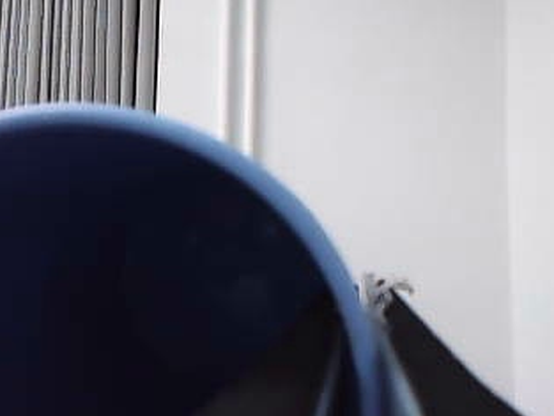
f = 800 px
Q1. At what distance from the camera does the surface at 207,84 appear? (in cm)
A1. 153.4 cm.

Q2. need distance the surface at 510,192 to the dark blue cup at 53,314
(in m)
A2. 1.519 m.

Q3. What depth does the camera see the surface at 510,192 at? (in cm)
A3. 159.7 cm.

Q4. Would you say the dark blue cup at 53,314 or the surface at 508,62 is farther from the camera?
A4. The surface at 508,62.

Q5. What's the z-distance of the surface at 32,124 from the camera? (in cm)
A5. 12.3 cm.

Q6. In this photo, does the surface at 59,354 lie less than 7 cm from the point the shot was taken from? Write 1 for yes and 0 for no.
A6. 0

